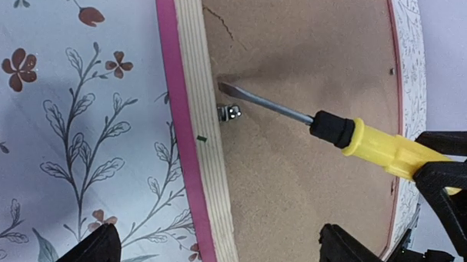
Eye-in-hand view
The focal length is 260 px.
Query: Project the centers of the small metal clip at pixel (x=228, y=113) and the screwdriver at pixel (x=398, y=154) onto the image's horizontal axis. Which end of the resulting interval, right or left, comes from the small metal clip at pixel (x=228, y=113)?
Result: left
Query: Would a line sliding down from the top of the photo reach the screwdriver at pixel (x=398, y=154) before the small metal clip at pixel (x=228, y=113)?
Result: no
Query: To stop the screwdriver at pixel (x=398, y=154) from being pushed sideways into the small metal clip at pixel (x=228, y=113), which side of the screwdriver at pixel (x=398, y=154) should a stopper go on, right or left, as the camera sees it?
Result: left
